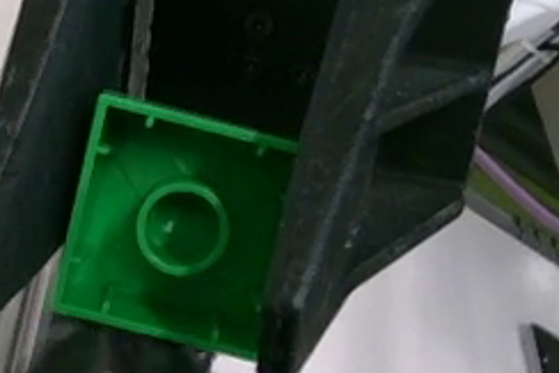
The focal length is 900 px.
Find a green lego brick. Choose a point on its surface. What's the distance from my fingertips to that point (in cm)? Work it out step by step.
Where the fingertips would meet: at (121, 333), depth ≈ 14.9 cm
Green lego brick: at (182, 195), depth ≈ 12.9 cm
Ahead = object depth − fingertip depth = 12.9 − 14.9 = -2.0 cm
Right of the fingertips ≈ 1.0 cm
Down from the fingertips ≈ -2.2 cm
Straight-line distance = √(ahead² + right² + down²) = √((-2.0)² + 1.0² + (-2.2)²) = 3.1 cm
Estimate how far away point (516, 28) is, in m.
0.462
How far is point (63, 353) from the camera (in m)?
0.122
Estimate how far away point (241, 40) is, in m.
0.170
